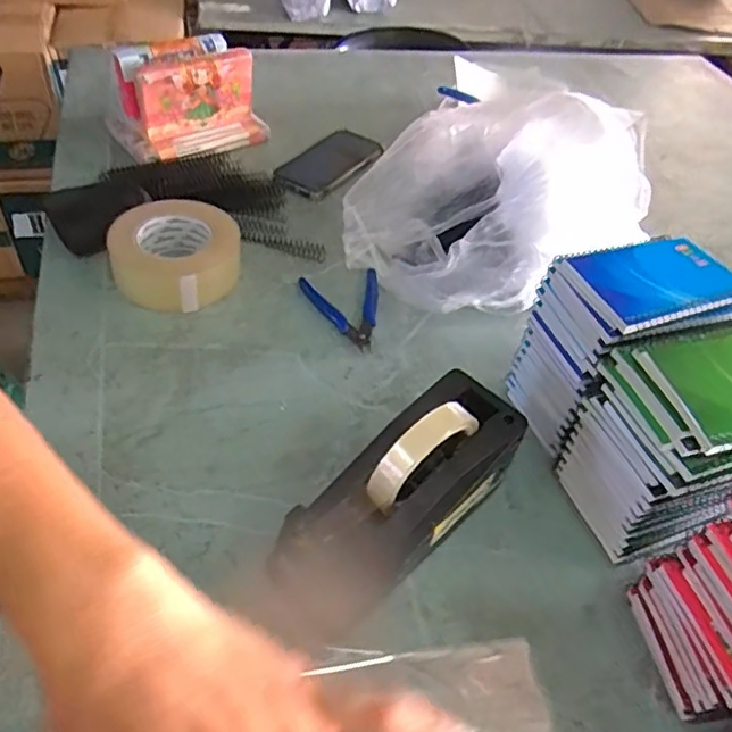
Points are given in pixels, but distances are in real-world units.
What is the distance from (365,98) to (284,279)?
0.568 meters

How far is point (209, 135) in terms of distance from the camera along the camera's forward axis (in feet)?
2.997

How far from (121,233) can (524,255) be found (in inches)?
16.70

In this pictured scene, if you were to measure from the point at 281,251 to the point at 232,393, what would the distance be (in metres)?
0.224

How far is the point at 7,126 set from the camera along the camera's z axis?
4.937ft

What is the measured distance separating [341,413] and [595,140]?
1.290ft

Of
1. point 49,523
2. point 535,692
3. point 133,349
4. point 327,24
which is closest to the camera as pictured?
point 49,523

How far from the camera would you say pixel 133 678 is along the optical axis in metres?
0.199

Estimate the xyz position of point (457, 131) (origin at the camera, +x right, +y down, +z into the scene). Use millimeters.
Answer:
(101, -259, 721)

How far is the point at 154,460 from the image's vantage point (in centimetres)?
55.3

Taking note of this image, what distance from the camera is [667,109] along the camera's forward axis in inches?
48.86

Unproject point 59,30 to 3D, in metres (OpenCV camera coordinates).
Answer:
(-0.788, -0.864, 1.678)

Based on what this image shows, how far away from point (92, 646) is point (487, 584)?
1.194ft

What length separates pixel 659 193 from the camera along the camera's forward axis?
98.9cm

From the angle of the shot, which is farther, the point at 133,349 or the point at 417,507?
the point at 133,349

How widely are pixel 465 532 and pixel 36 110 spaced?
143.5cm

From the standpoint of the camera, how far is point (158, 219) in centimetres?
70.7

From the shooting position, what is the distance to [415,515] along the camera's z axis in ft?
1.500

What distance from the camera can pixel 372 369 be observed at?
64.0 cm

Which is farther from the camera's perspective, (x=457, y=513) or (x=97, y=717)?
(x=457, y=513)

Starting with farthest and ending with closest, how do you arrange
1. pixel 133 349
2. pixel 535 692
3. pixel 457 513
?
pixel 133 349 > pixel 457 513 > pixel 535 692

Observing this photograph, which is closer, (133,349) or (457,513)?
(457,513)

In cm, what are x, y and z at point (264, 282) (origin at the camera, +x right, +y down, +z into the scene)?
(-11.0, -9.1, 70.8)
